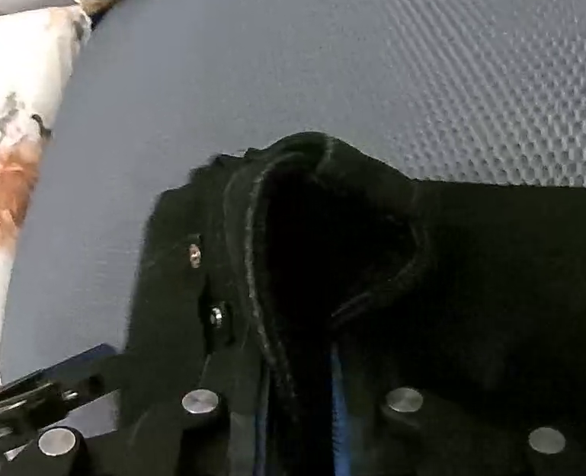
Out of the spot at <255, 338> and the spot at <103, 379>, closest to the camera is the spot at <255, 338>.
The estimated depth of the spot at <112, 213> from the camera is 39 cm.
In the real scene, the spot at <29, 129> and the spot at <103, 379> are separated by 52 cm, point to point.
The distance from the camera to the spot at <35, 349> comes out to 45 cm.
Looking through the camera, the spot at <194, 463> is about 7 cm away.
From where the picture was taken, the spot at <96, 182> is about 43 cm away.
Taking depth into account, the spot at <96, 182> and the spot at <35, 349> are 20 cm apart.
